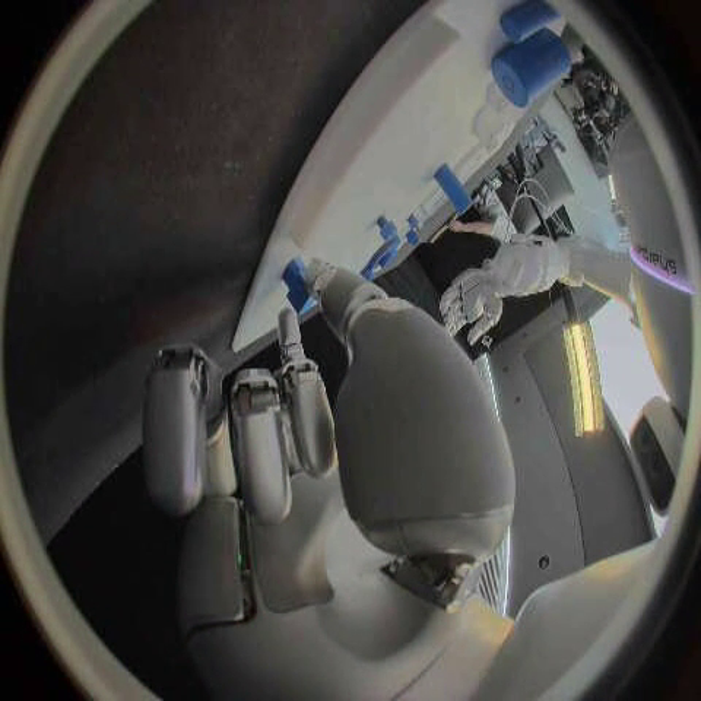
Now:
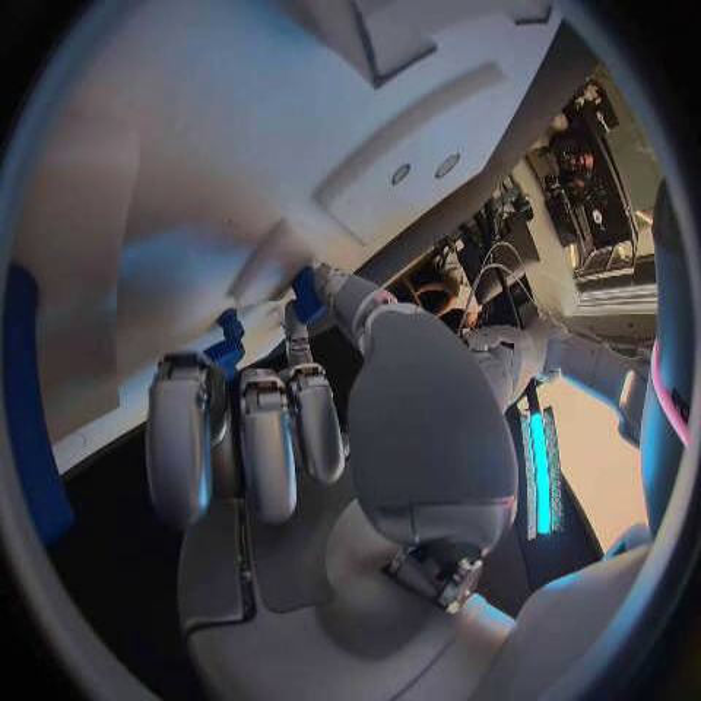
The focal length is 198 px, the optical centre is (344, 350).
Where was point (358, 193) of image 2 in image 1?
[465, 166]
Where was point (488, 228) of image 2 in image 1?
[520, 167]
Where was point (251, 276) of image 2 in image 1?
[428, 197]
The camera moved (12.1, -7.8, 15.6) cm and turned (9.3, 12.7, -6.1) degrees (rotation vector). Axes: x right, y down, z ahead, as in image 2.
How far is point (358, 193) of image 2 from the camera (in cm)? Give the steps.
In image 1: (465, 166)
Lens distortion: too large to triangulate
Depth: about 8.7 cm
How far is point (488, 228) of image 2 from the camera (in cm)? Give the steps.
In image 1: (520, 167)
Lens distortion: too large to triangulate
Depth: about 49.6 cm
